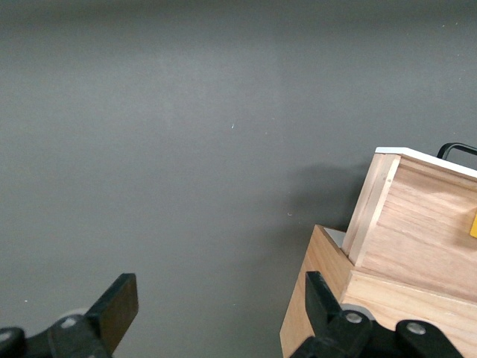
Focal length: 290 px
The horizontal and vertical correction to target the black bar handle @ column 444, row 151 is 29.7 centimetres to the right and 8.5 centimetres up.
For the fingertips to be even with the black bar handle @ column 444, row 151, the arm must advance 24.8 centimetres.
